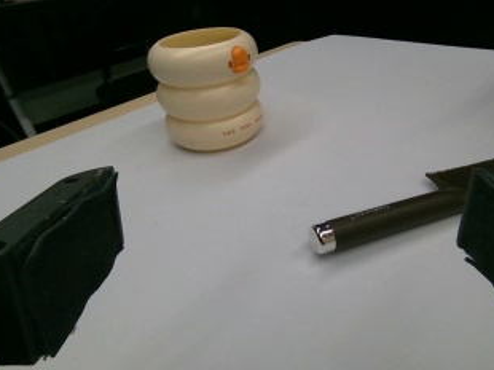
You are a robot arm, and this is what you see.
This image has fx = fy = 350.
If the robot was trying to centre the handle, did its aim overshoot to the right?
no
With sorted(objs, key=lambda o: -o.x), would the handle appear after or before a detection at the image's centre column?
before
